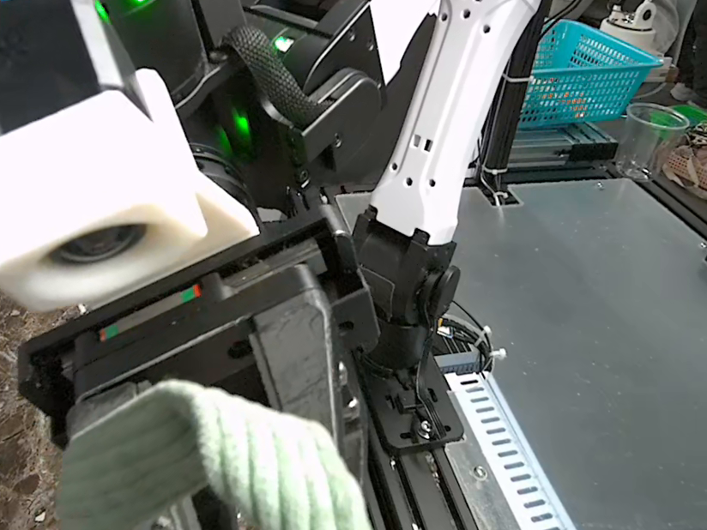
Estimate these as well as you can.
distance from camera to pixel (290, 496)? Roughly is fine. 0.07 meters
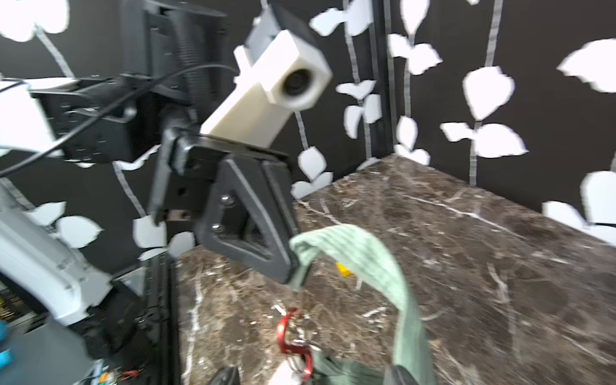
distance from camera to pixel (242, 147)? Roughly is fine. 0.20 meters
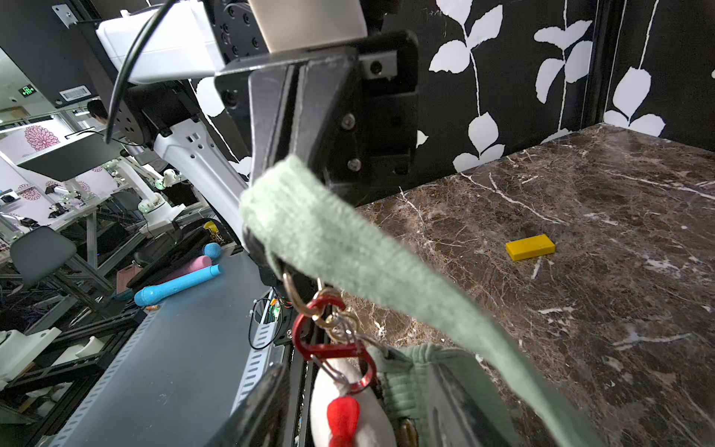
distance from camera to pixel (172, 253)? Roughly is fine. 0.67 meters
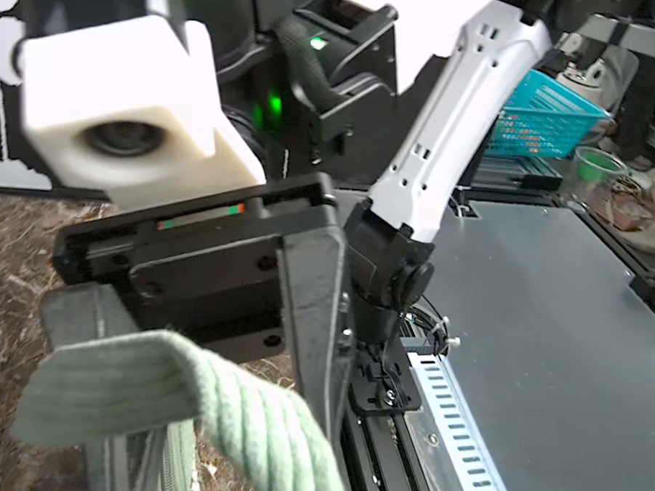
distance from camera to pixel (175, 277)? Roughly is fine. 0.15 meters
